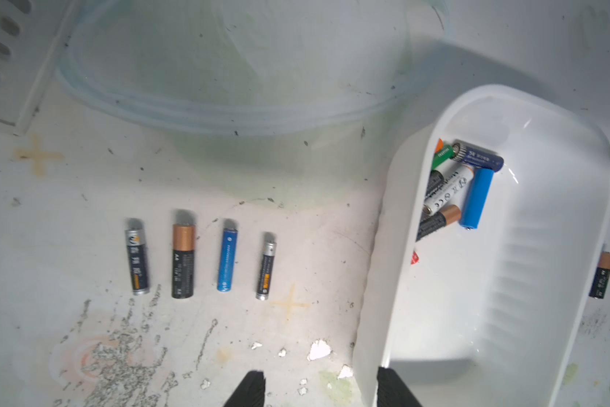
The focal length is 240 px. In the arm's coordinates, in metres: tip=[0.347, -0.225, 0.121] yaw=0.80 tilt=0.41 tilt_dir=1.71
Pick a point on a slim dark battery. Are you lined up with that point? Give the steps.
Slim dark battery: at (183, 231)
Where the gripper would land: (286, 277)
Offset right in the image ≈ -0.070 m
Offset up in the image ≈ 0.039 m
Image right, in the arm's axes = (cos(yaw), sin(yaw)) = (cos(0.80), sin(0.80)) = (0.697, 0.717)
Image up, in the arm's axes = (-sin(yaw), cos(yaw)) = (-0.717, 0.697)
Move = offset right × image right + offset up × image up = -0.070 × (0.697, 0.717) + 0.039 × (-0.717, 0.697) = (-0.077, -0.023) m
Target = tip + move = (0.347, -0.225) + (-0.077, -0.023) = (0.270, -0.248) m
Length of the move = √((-0.077)² + (-0.023)²) = 0.080 m
Lined up (within 0.02 m)? 0.080 ≥ 0.02, so no
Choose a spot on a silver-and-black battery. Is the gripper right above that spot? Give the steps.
Silver-and-black battery: at (268, 251)
Where the gripper would land: (286, 277)
Offset right in the image ≈ -0.014 m
Offset up in the image ≈ 0.023 m
Image right, in the arm's axes = (cos(yaw), sin(yaw)) = (cos(0.80), sin(0.80)) = (0.697, 0.717)
Image up, in the arm's axes = (-sin(yaw), cos(yaw)) = (-0.717, 0.697)
Move = offset right × image right + offset up × image up = -0.014 × (0.697, 0.717) + 0.023 × (-0.717, 0.697) = (-0.026, 0.006) m
Target = tip + move = (0.347, -0.225) + (-0.026, 0.006) = (0.321, -0.219) m
Length of the move = √((-0.026)² + 0.006²) = 0.027 m
Lined up (within 0.02 m)? 0.027 ≥ 0.02, so no
